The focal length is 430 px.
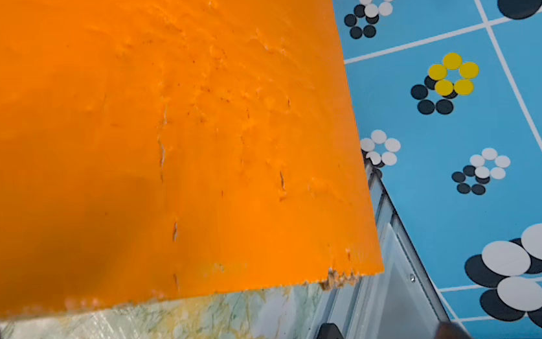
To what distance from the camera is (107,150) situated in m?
0.117

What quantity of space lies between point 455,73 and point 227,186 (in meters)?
0.402

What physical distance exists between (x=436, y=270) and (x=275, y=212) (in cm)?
50.4

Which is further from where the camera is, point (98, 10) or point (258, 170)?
point (258, 170)

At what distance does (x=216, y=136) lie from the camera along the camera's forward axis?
15.5cm

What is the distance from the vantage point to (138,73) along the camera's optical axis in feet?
0.432

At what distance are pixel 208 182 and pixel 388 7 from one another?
0.390 meters

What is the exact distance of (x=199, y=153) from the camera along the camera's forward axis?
146 millimetres

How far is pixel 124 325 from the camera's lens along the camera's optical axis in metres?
0.242

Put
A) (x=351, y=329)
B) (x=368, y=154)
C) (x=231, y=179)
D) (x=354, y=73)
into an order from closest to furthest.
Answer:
(x=231, y=179)
(x=351, y=329)
(x=354, y=73)
(x=368, y=154)

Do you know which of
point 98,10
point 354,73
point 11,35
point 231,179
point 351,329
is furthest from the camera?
point 354,73

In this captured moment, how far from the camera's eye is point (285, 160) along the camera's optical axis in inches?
7.26

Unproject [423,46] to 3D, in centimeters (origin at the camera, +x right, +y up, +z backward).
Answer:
(15.9, 12.5, -48.0)

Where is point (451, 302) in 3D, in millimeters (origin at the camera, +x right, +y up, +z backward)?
(228, -155, -640)

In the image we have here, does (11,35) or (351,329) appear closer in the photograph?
(11,35)

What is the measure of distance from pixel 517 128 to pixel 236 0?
1.346 ft

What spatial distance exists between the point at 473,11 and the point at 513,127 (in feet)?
0.407

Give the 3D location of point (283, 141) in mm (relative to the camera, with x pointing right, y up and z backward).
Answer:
(4, 12, -187)

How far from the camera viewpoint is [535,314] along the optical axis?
1.973 feet

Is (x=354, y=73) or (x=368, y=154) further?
(x=368, y=154)

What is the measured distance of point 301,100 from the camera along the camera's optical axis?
0.679 ft

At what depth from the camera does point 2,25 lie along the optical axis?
9.7cm

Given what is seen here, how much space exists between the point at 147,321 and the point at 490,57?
0.403 m
